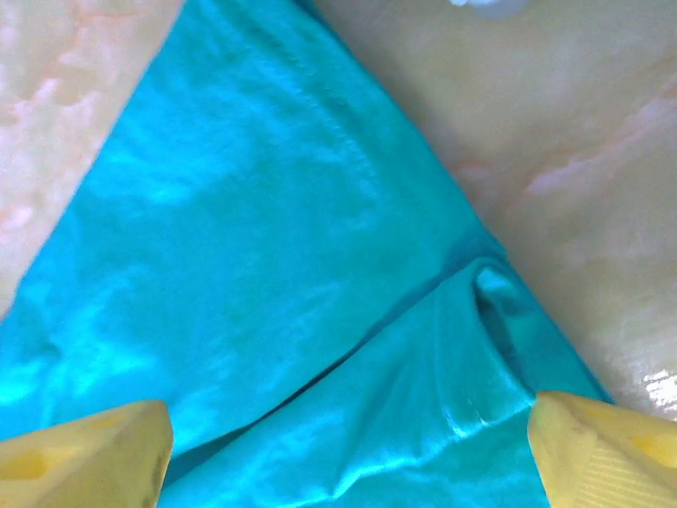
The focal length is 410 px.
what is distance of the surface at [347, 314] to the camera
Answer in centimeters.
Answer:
13.4 cm.
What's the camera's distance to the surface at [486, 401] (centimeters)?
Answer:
11.1 cm.
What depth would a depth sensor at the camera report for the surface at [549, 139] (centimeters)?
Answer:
10.4 cm.
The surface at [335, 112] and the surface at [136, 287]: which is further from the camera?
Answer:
The surface at [136, 287].
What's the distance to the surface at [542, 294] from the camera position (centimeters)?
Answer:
11.5 cm.
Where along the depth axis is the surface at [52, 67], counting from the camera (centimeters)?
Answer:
17.1 cm.
